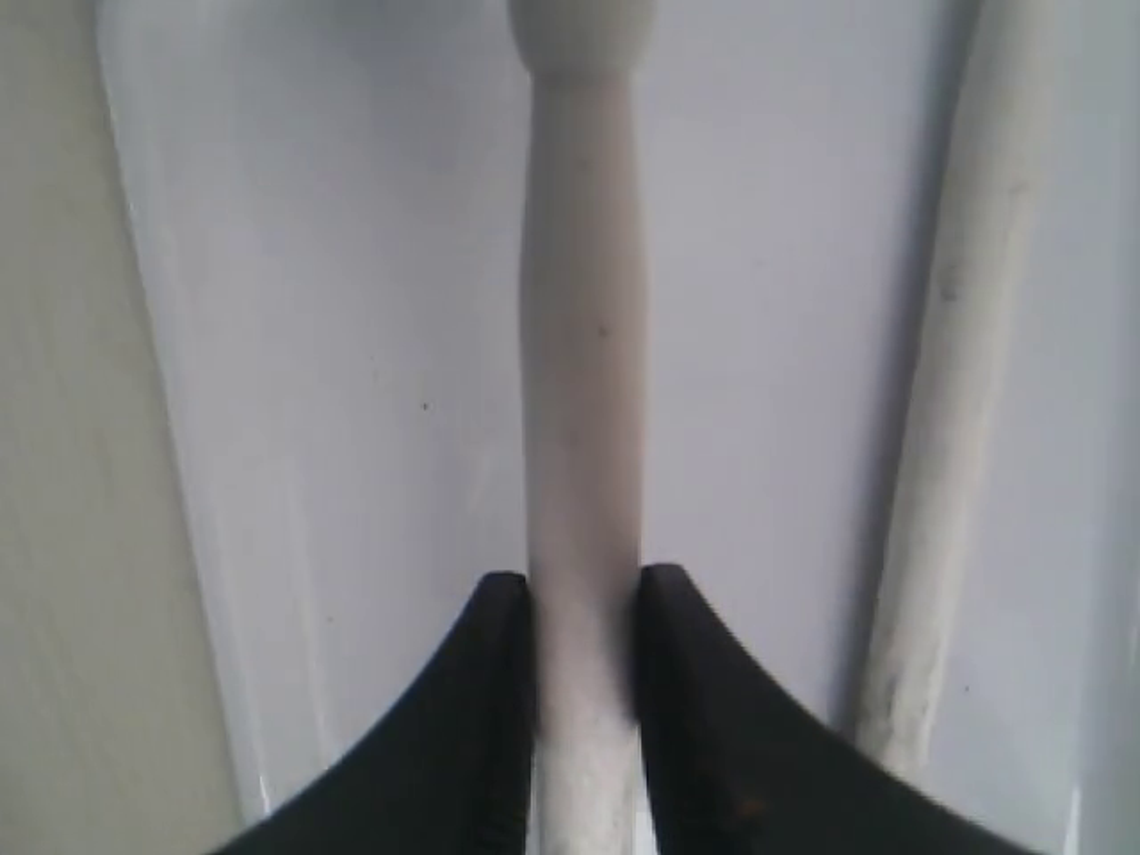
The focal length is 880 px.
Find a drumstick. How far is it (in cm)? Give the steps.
Pixel: (991, 186)
Edges: (915, 379), (996, 392)
Apparent span = √((996 − 915)² + (392 − 379)²) = 82 px
True span ≈ 1.6 cm
Depth = focal length × true span / apparent span = 880 × 1.6 / 82 = 17.2 cm
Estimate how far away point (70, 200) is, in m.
0.159
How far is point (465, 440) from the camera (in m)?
0.170
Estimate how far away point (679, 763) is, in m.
0.084
